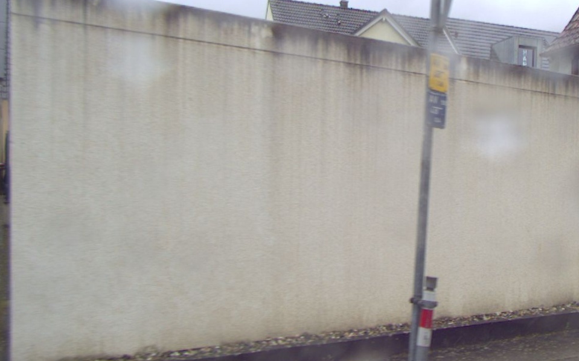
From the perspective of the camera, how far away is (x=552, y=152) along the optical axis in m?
6.05

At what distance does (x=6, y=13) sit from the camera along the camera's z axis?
4.19m

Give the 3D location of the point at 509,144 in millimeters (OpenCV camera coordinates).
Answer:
(2244, -356, 5828)

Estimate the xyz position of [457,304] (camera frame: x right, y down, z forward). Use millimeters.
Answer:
(1632, 1160, 5552)

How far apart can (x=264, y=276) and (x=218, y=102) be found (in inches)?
53.0

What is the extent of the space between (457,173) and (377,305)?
1.47 meters

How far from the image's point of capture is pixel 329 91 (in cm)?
499

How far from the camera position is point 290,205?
4897 mm

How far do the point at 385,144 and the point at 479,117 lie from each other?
3.67ft

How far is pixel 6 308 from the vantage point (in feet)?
18.7

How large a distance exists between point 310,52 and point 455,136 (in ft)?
5.45

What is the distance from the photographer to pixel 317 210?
16.4ft

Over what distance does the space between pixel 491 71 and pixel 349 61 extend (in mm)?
1588

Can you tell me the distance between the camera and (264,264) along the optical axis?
480 cm

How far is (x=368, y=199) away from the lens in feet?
17.0

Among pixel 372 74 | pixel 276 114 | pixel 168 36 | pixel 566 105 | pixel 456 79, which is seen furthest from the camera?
pixel 566 105

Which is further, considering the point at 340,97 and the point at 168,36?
the point at 340,97

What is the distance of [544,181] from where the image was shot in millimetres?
6025

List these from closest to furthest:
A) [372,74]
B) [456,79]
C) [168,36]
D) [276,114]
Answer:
1. [168,36]
2. [276,114]
3. [372,74]
4. [456,79]

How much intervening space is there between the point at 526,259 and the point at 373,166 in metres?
2.12

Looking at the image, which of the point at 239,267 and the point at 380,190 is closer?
the point at 239,267

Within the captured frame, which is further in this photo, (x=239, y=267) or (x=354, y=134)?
(x=354, y=134)

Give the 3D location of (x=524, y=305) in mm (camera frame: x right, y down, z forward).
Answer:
(2452, 1250, 5880)
